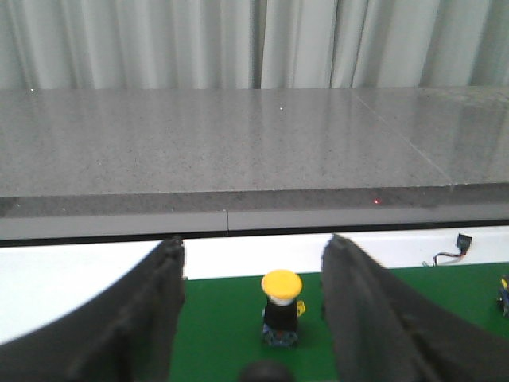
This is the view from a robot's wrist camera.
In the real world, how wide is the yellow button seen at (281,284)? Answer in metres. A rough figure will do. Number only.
0.04
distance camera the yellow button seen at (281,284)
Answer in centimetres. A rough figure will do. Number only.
37
